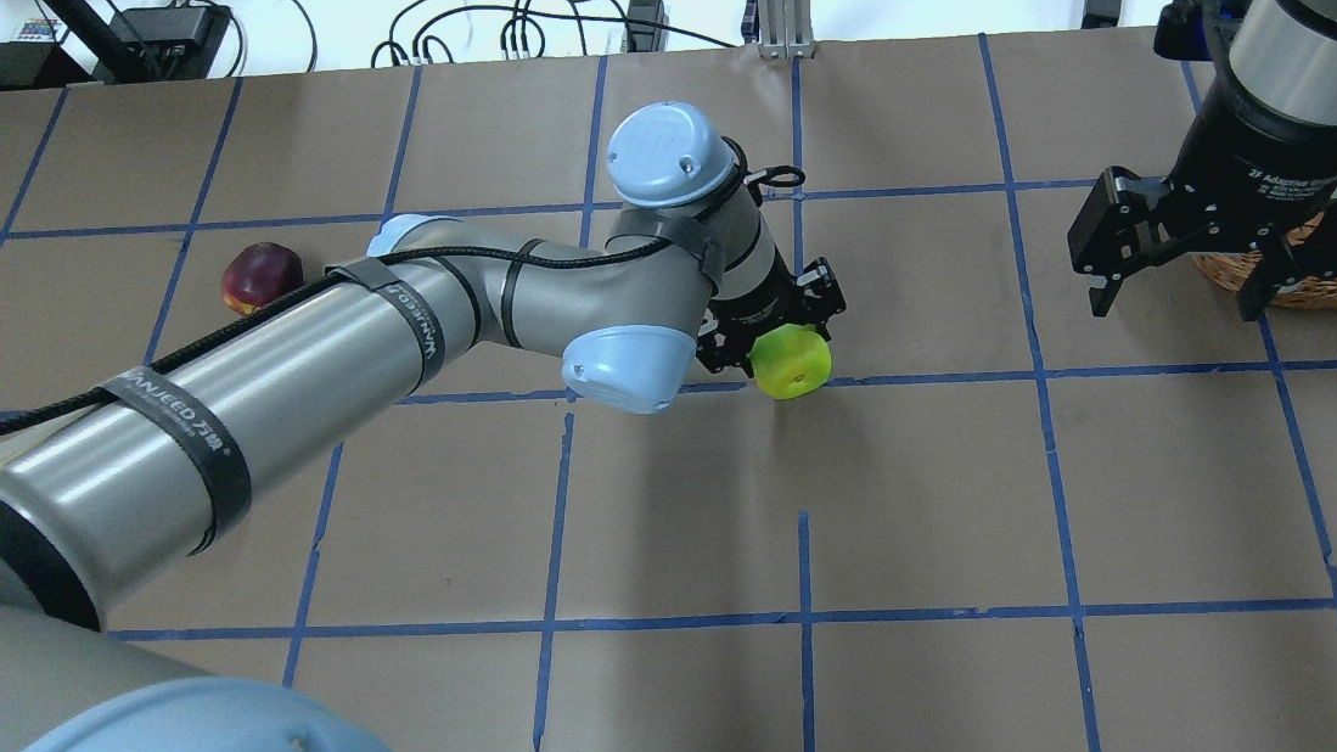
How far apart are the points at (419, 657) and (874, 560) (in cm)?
43.4
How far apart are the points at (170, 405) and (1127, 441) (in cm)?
76.8
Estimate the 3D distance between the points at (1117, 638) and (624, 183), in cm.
58.0
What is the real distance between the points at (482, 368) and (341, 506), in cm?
19.6
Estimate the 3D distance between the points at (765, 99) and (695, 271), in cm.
57.7
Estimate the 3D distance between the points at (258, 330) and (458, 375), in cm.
50.5
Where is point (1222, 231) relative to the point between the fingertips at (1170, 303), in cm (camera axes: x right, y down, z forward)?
-1.2, -2.8, -8.6
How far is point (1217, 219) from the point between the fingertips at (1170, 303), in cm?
9.4
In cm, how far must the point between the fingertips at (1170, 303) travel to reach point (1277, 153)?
16.1
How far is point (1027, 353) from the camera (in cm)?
88.5
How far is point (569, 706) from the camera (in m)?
0.767
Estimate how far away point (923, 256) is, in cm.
94.1
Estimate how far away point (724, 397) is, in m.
0.881
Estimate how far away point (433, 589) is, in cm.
81.4
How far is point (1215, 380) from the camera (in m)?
0.862
